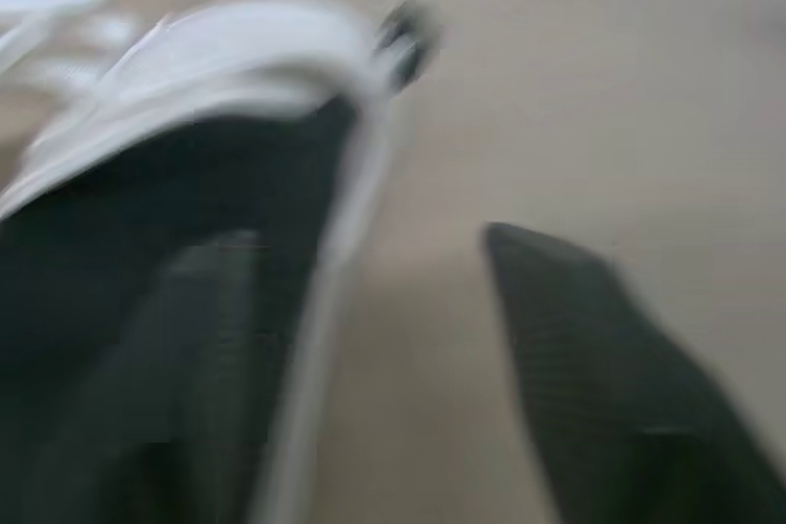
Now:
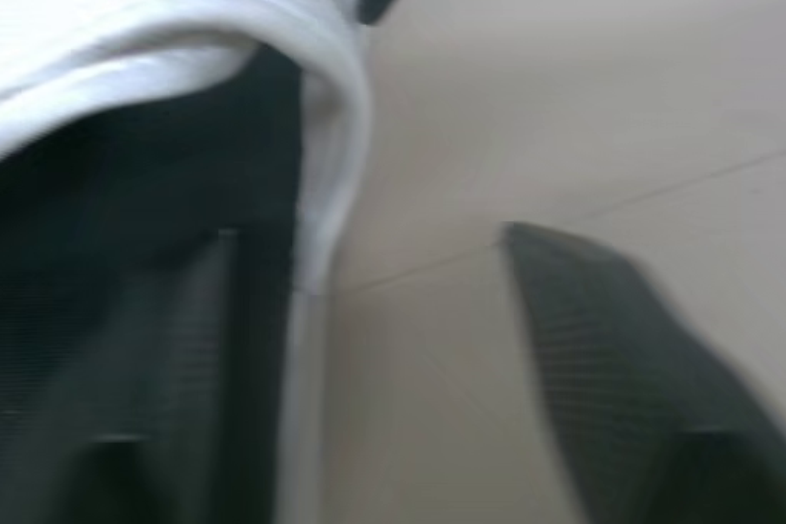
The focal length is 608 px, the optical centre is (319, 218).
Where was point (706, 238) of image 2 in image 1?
[558, 155]
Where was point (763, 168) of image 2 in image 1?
[583, 131]
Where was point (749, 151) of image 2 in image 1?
[576, 125]
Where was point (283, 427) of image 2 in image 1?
[357, 202]
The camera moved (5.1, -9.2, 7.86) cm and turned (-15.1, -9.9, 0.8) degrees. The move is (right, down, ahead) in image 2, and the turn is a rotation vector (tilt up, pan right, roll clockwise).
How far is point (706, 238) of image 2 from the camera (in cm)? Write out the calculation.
Same point in image 1: (558, 155)
Lens distortion: small
Without the rotation = (558, 155) rotated by (15.1, 9.9, -0.8) degrees = (711, -35)
Shift in y = -35 - 238 = -273 px
Pixels from centre = -35 - 218 = -253 px
Depth = (focal length * move down - pixels from centre * move ahead) / shift = (608 * (-9.2) - (-253) * 7.86) / (-273) = (-5593.6 - (-1988.58)) / (-273) = -3605.02 / (-273) = 13.2 cm
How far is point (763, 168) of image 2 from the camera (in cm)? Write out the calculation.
Same point in image 1: (583, 131)
Lens distortion: small
Without the rotation = (583, 131) rotated by (15.1, 9.9, -0.8) degrees = (747, -68)
Shift in y = -68 - 168 = -236 px
Pixels from centre = -68 - 218 = -286 px
Depth = (focal length * move down - pixels from centre * move ahead) / shift = (608 * (-9.2) - (-286) * 7.86) / (-236) = (-5593.6 - (-2247.96)) / (-236) = -3345.64 / (-236) = 14.2 cm
